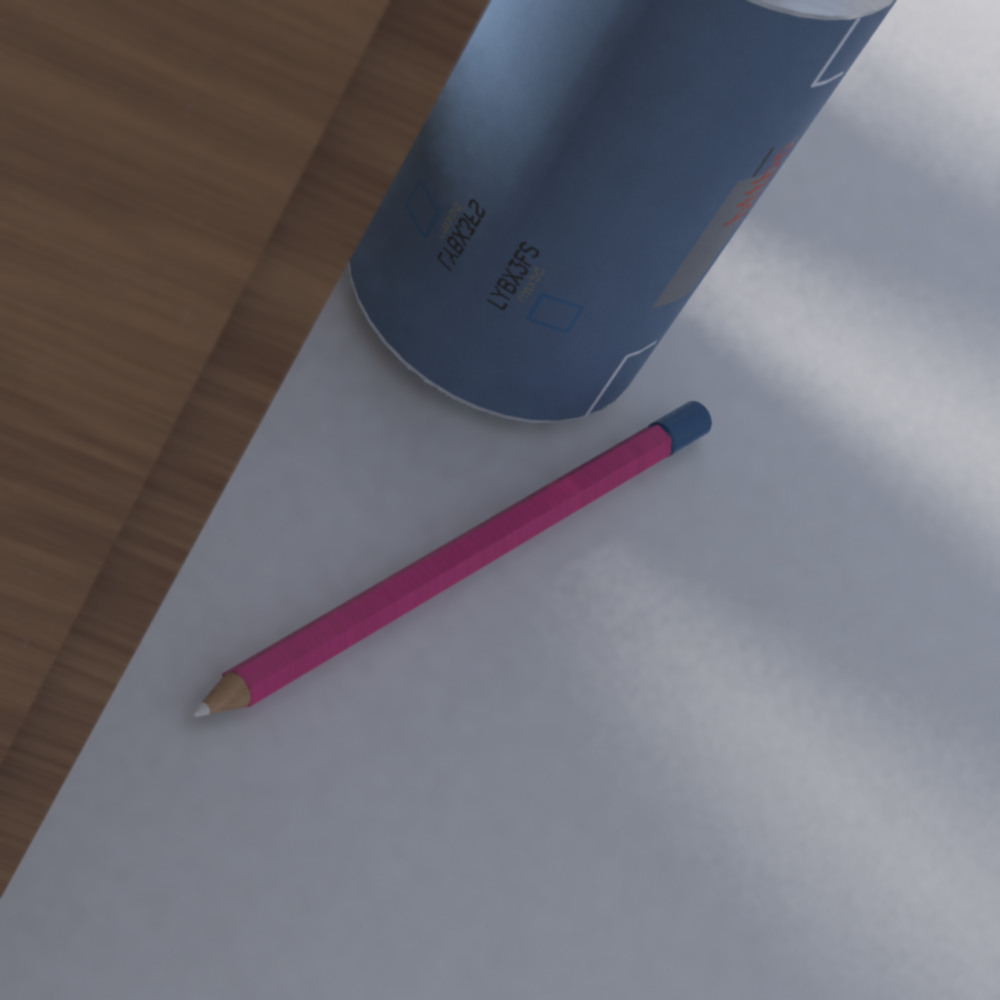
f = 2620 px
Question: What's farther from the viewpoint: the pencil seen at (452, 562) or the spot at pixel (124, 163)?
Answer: The pencil seen at (452, 562)

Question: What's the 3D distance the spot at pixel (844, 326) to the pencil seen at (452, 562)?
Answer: 6 inches

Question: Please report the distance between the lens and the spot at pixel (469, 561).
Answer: 19 inches

